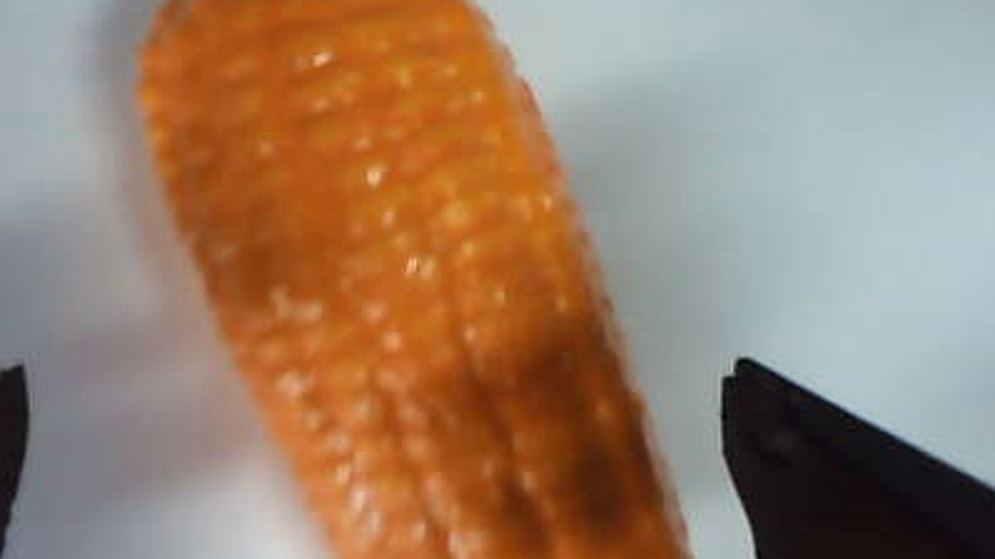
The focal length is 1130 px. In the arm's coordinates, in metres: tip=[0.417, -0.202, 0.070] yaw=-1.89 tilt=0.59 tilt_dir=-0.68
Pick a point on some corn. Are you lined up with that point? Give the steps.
Corn: at (415, 373)
Where the gripper would land: (380, 402)
Offset right in the image ≈ 0.003 m
Offset up in the image ≈ 0.003 m
Image right, in the arm's axes = (cos(yaw), sin(yaw)) = (cos(-1.89), sin(-1.89)) = (-0.314, -0.949)
Image up, in the arm's axes = (-sin(yaw), cos(yaw)) = (0.949, -0.314)
Move = offset right * image right + offset up * image up = 0.003 * (-0.314, -0.949) + 0.003 * (0.949, -0.314) = (0.002, -0.004) m
New position = tip + move = (0.417, -0.202) + (0.002, -0.004) = (0.419, -0.206) m
Distance to move = sqrt(0.002^2 + (-0.004)^2) = 0.004 m
Lined up (within 0.02 m)? 0.004 < 0.02, so yes
